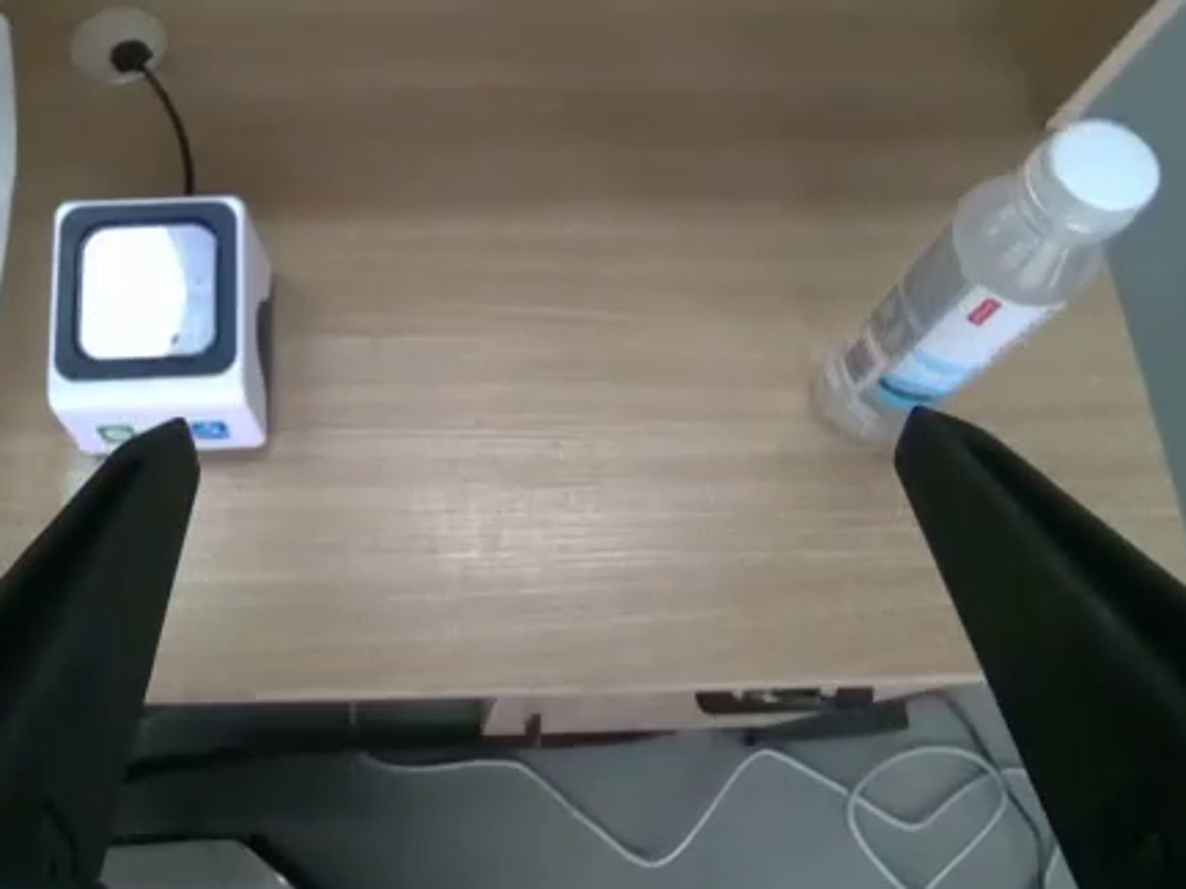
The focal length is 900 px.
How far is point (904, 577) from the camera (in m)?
0.457
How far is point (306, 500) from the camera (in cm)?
46.3
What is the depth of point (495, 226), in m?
0.523
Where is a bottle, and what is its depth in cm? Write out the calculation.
Pixel: (1014, 259)
Edges: (941, 237), (1033, 328)
Span in the image = sqrt((1033 - 941)**2 + (328 - 237)**2) = 129 px
Physical span ~ 5.0 cm
Depth = focal length * physical span / span in the image = 900 * 5.0 / 129 = 34.9 cm
